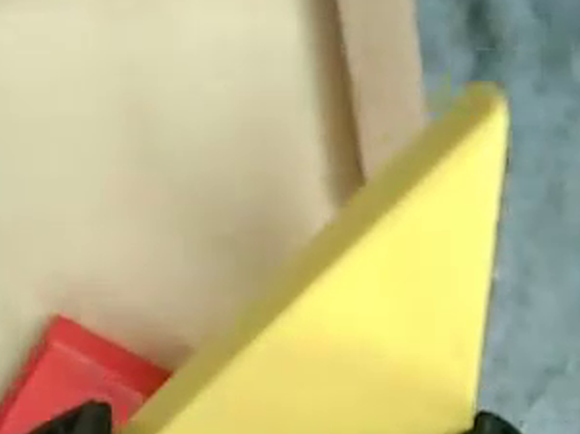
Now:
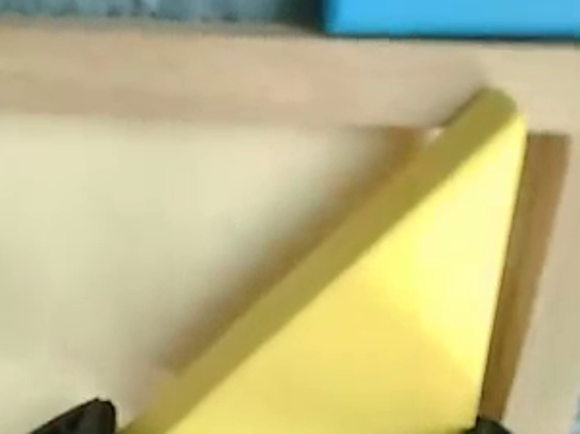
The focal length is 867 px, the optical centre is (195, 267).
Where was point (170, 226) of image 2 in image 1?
[25, 91]
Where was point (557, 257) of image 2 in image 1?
[353, 8]
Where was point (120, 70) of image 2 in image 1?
out of view
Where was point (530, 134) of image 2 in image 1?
out of view
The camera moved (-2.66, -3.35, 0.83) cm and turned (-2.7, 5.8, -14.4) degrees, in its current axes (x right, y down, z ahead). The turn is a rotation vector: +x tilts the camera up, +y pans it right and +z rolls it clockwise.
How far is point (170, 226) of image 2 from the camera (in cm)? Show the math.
Same point in image 1: (25, 91)
Lens distortion: small
With the camera's turn undone = (25, 91) rotated by (2.7, -5.8, 14.4) degrees = (-13, -6)
Disparity in y = -6 − 226 = -232 px
Pixels from centre = -6 − 267 = -273 px
Depth = (focal length × move down − pixels from centre × move ahead) / disparity = (867 × (-3.35) − (-273) × 0.83) / (-232) = (-2904.45 − (-226.59)) / (-232) = -2677.86 / (-232) = 11.5 cm
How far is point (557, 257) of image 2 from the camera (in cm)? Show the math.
Same point in image 1: (353, 8)
Lens distortion: small
With the camera's turn undone = (353, 8) rotated by (2.7, -5.8, 14.4) degrees = (330, 5)
Disparity in y = 5 − 257 = -252 px
Pixels from centre = 5 − 267 = -262 px
Depth = (focal length × move down − pixels from centre × move ahead) / disparity = (867 × (-3.35) − (-262) × 0.83) / (-252) = (-2904.45 − (-217.46)) / (-252) = -2686.99 / (-252) = 10.7 cm
